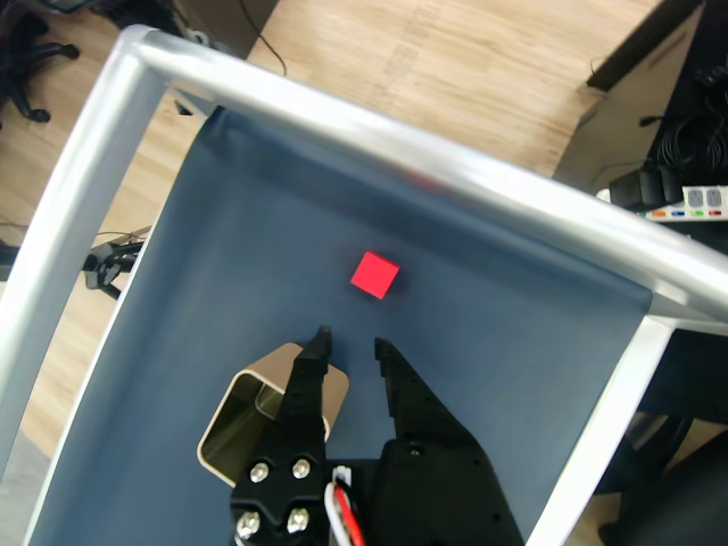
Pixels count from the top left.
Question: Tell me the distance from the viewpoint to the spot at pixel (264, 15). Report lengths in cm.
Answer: The camera is 98.4 centimeters from the spot at pixel (264, 15).

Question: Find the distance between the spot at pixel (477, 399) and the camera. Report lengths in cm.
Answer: It's about 22.5 centimeters away.

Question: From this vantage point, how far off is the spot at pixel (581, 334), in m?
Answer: 0.216 meters from the camera.

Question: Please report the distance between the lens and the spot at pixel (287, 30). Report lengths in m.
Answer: It's about 0.997 meters away.

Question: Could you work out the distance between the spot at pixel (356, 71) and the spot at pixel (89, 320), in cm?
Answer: My estimate is 134.2 centimeters.

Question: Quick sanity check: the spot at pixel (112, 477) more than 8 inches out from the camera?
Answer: yes

